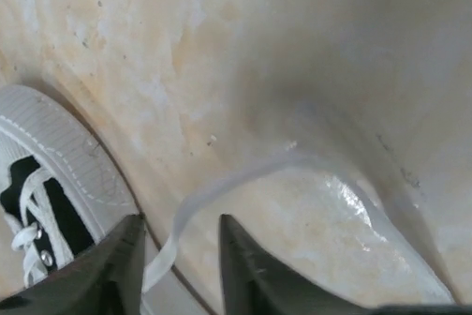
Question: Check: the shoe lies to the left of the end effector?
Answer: Yes

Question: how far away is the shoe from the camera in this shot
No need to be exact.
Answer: ~206 mm

